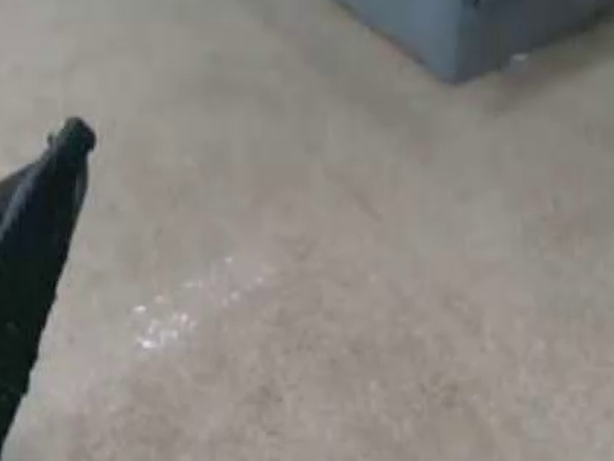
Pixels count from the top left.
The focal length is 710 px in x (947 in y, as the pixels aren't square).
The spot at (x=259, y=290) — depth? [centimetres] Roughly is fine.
approx. 65 cm

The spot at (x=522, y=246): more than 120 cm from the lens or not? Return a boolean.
false

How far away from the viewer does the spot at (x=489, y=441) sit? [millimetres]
approx. 543 mm

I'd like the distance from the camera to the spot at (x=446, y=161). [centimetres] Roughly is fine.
approx. 77 cm

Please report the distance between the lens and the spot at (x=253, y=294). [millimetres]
approx. 645 mm

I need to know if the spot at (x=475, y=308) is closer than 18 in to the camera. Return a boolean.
false

